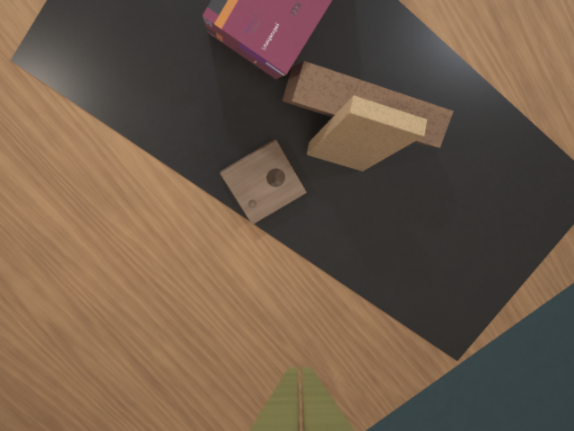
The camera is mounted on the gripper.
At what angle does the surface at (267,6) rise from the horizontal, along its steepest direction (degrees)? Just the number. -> 0
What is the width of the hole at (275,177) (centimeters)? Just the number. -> 1.9
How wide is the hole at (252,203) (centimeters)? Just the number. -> 0.8
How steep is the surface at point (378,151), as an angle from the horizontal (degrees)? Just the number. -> 68
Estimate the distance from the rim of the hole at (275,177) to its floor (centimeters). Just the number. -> 1.2
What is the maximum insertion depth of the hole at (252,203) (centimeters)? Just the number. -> 0.3
